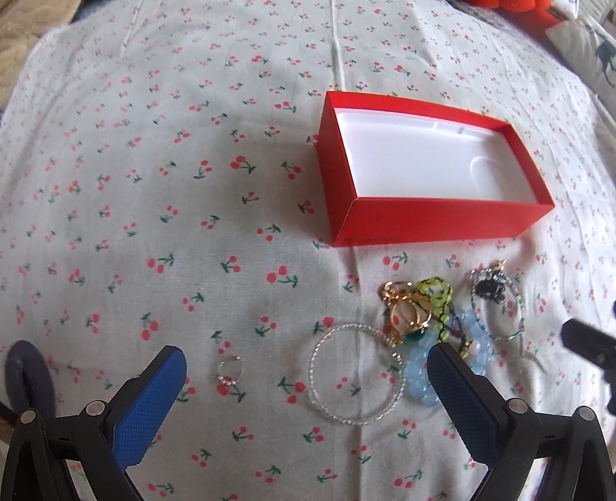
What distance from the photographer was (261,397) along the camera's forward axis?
150 millimetres

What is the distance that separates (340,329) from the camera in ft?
0.556

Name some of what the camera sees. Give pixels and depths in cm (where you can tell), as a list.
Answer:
- clear twisted bangle (356, 373)
- small silver ring (230, 372)
- red box (435, 170): 18.1 cm
- dark clip (489, 290): 18.5 cm
- cherry-print cloth (154, 193): 18.5 cm

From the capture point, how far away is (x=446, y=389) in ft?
0.283

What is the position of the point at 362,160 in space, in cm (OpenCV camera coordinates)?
(3.5, -6.4, 17.4)

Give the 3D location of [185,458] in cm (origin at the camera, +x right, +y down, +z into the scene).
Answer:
(-7.5, 12.0, 12.9)

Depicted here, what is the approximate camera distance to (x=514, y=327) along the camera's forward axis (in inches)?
7.02

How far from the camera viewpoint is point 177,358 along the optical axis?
0.314 feet

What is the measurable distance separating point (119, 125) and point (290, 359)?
10.29 inches

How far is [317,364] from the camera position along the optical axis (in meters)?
0.161

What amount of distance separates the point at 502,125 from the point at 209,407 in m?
0.321

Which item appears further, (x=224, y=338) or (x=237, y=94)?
(x=237, y=94)

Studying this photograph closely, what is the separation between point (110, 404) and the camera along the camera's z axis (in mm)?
62

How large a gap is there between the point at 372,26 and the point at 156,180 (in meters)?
0.347

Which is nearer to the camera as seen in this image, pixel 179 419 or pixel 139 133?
pixel 179 419

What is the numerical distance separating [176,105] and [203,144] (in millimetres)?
70

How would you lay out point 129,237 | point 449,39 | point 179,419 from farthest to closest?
point 449,39, point 129,237, point 179,419

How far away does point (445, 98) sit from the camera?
254mm
